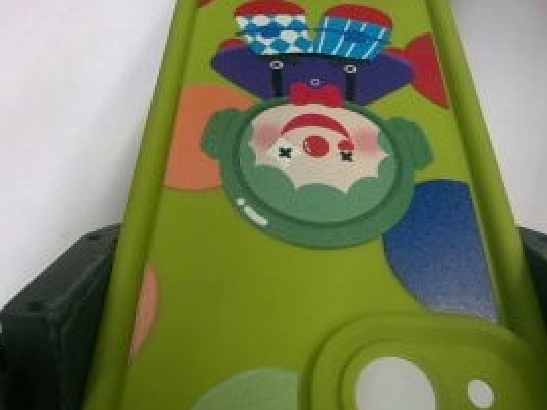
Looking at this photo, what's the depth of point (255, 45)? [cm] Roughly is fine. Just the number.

10

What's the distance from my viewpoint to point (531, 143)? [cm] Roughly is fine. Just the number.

20

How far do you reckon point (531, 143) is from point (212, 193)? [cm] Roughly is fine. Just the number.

18

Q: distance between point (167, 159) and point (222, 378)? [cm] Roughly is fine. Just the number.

4

